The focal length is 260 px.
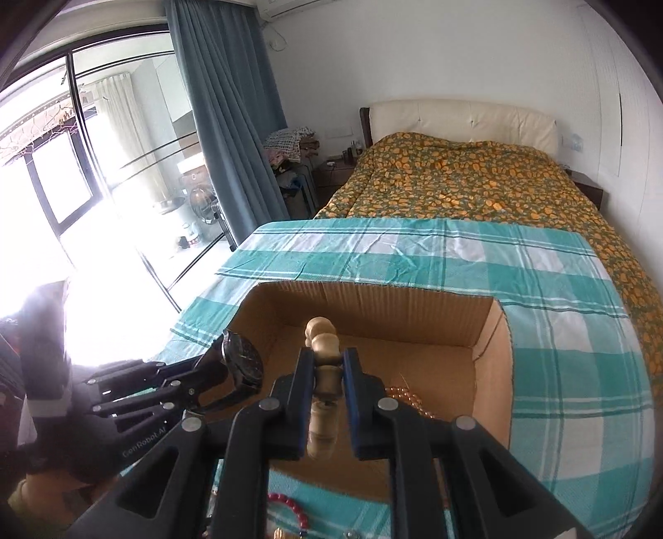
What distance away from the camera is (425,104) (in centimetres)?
150.9

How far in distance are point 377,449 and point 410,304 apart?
215 millimetres

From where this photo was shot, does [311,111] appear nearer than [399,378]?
No

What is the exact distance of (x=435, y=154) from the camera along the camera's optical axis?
151.4 centimetres

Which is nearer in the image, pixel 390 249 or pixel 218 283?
pixel 390 249

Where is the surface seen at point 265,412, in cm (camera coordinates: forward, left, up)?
(7.1, 1.9, -3.9)

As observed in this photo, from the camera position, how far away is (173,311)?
5.476ft

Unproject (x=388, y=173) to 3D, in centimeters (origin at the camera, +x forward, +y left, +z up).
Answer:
(158.8, -42.5, 77.9)

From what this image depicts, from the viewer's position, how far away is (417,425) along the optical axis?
6.4 cm

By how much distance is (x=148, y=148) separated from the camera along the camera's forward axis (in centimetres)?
211.8

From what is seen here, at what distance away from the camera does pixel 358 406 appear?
76 millimetres

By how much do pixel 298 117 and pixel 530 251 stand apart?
2413 mm

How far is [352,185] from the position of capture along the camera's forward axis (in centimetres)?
157.0

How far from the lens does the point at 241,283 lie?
1.646ft

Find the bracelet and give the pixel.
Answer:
(325, 365)

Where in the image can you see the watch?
(245, 365)

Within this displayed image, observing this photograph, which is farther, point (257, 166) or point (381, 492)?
point (257, 166)

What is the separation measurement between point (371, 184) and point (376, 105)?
88.7 centimetres

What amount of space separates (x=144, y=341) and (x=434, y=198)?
2.202 meters
